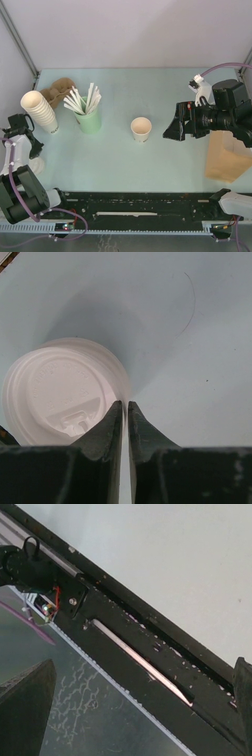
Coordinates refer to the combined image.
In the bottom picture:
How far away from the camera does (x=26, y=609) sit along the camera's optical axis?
709mm

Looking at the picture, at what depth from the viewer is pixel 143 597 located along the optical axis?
1.779 ft

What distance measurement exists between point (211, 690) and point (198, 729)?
68 mm

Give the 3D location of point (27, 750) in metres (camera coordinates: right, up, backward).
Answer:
(-0.035, -0.043, -0.117)

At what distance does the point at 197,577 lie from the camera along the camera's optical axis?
0.484 metres

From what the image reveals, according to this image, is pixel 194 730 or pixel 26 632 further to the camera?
pixel 26 632

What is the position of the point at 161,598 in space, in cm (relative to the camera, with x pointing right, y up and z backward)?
(6.0, 5.2, -52.3)

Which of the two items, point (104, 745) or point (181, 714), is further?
point (104, 745)

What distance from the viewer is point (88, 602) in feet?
1.997

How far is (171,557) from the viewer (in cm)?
50.7

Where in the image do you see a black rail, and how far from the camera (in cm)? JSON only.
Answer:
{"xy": [125, 637], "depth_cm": 56.6}

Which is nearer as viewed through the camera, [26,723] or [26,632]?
[26,723]

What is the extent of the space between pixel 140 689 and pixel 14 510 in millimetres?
499

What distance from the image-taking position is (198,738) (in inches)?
19.54

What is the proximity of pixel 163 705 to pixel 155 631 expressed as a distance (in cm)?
12.3

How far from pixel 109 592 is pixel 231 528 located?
0.817 ft

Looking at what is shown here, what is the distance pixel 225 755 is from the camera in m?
0.472

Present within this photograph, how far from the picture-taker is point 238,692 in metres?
0.138
